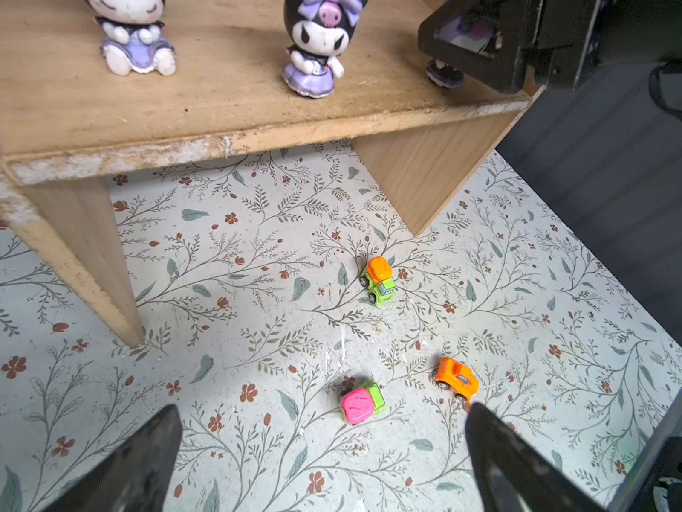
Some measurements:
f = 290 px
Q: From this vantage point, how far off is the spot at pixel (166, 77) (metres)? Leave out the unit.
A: 0.145
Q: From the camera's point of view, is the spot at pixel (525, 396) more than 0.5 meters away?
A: no
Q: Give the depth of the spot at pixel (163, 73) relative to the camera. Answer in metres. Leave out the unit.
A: 0.143
